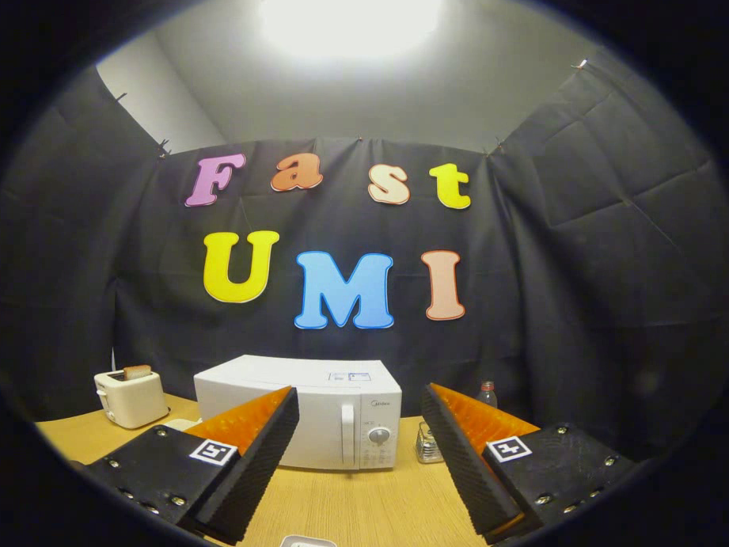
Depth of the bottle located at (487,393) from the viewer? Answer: Approximately 45.3 centimetres.
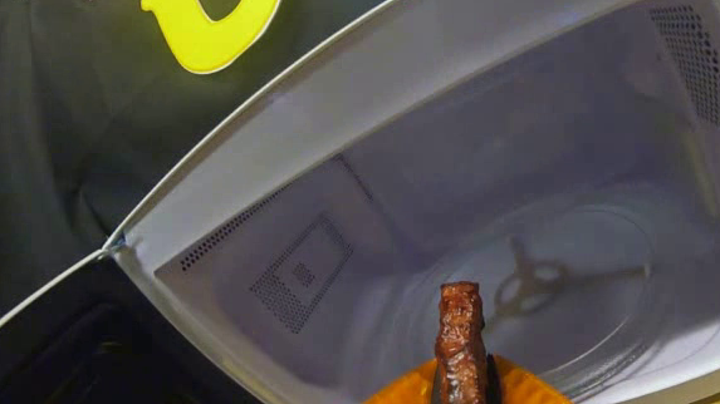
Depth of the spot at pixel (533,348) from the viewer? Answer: Approximately 20.4 centimetres.
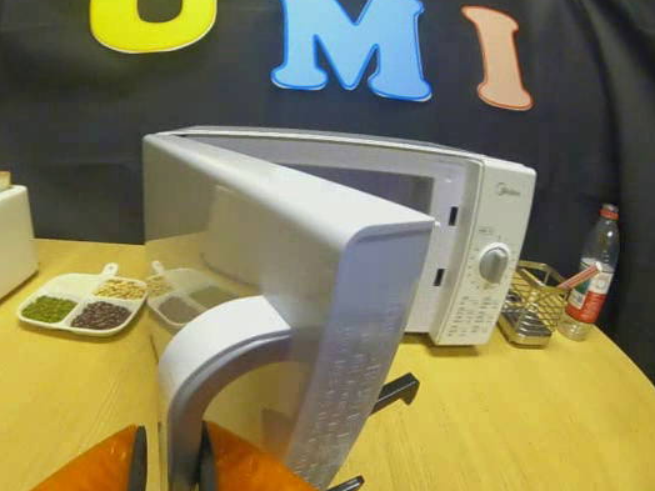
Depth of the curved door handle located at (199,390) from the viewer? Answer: Approximately 10.1 centimetres.
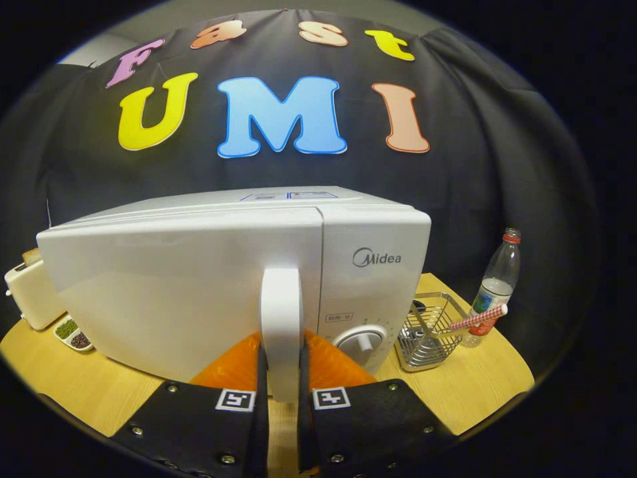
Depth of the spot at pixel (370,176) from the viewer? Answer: Approximately 57.1 centimetres.
